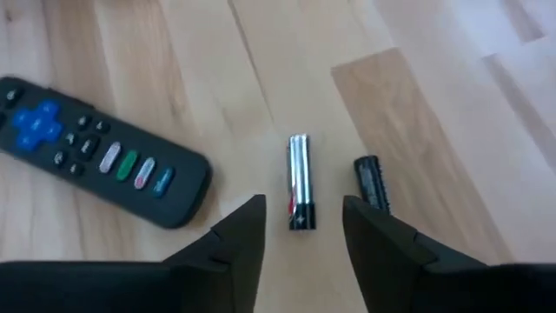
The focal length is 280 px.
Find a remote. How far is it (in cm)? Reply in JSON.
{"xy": [96, 162], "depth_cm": 14.1}
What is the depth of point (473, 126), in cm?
16.1
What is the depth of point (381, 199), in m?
0.14
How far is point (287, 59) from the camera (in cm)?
17.5
